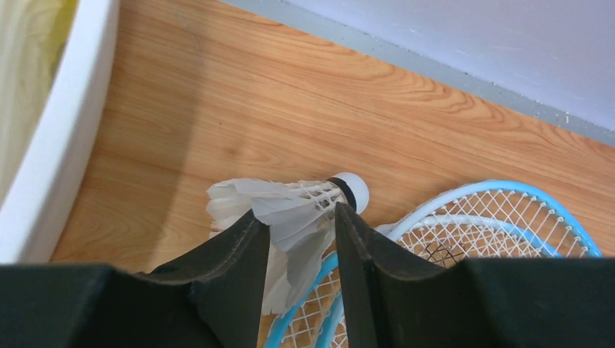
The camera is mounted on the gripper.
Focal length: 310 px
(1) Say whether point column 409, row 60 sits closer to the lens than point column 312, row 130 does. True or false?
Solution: False.
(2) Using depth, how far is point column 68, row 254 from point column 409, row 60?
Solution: Just about 24.8 cm.
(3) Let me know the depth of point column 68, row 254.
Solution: 14.7 cm or so.
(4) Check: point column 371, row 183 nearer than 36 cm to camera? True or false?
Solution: True.
